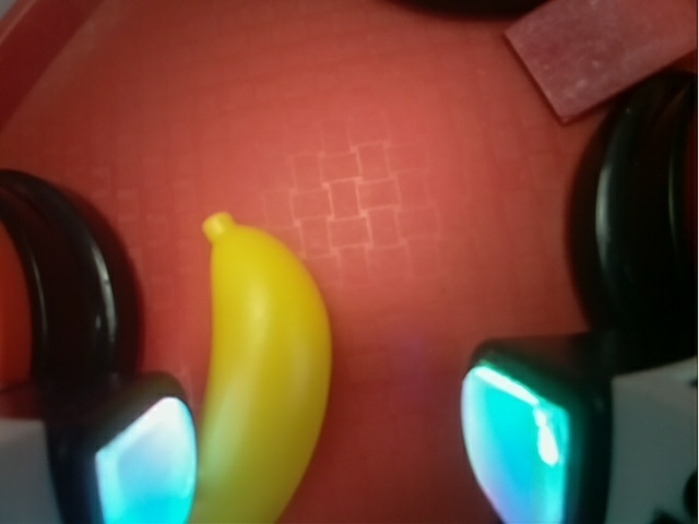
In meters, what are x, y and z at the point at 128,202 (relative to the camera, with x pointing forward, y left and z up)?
(0.094, 0.054, 0.017)

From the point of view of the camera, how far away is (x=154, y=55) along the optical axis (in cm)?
9.8

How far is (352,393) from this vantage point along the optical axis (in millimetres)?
84

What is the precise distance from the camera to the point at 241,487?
0.208 ft

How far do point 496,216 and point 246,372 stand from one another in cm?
6.6

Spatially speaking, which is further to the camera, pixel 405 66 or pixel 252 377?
pixel 405 66

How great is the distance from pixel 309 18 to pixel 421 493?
0.407ft

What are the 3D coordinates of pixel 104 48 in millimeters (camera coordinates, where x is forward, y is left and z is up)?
(101, 68, 66)

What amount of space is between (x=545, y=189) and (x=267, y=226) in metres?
0.068

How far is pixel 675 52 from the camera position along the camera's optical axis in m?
0.072

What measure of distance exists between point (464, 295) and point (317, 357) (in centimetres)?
3.9

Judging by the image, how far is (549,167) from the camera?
8.4 centimetres

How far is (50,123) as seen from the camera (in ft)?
0.327

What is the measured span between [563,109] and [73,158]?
0.131 meters

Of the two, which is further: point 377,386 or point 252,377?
point 377,386

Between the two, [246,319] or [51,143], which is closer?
[246,319]

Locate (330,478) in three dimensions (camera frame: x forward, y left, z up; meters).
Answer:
(0.083, 0.000, -0.050)

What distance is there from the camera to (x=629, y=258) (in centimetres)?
6.8

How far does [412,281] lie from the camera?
0.085 meters

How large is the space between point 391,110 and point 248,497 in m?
0.091

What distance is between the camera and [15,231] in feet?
0.225
